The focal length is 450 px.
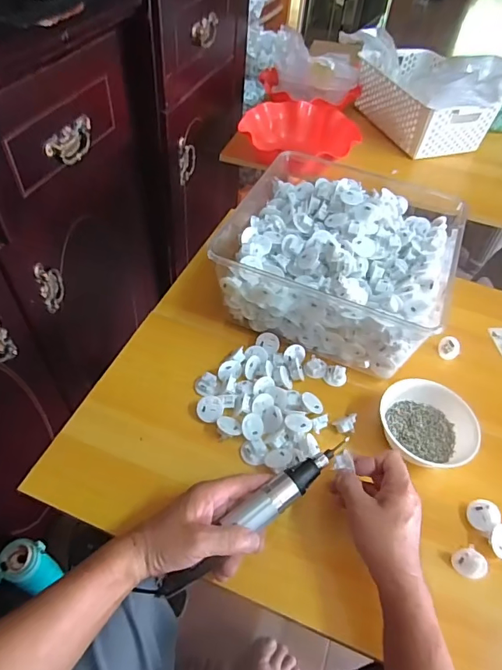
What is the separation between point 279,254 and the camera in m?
0.637

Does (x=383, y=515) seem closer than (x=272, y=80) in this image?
Yes

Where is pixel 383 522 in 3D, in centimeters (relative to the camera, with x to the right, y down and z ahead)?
(12.6, 17.8, 43.0)

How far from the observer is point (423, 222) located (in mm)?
687

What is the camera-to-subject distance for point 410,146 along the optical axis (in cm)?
91.2

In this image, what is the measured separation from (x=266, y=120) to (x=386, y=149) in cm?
25.6

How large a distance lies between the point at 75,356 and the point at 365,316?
50.5 cm

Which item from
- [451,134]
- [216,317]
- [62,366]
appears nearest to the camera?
[216,317]

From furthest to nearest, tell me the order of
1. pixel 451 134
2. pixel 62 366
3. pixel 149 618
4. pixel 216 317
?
pixel 451 134 > pixel 62 366 > pixel 216 317 > pixel 149 618

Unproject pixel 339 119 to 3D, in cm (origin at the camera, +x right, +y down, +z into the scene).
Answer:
(17.5, -42.8, 89.5)

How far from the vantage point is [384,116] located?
965mm

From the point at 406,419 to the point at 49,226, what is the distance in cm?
54.0

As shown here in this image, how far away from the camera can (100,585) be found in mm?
385

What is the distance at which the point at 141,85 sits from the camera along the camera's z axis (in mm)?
673

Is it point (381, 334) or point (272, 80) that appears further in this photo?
point (272, 80)

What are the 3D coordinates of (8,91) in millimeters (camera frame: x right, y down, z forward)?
(-253, -254, 471)

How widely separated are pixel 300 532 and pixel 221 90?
0.847m

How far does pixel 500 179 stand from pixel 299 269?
1.875ft

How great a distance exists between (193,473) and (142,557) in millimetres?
131

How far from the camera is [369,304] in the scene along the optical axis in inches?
22.34

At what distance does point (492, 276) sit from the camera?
118.5 centimetres

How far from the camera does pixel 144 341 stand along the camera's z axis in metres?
0.631

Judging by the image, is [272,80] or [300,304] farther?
[272,80]
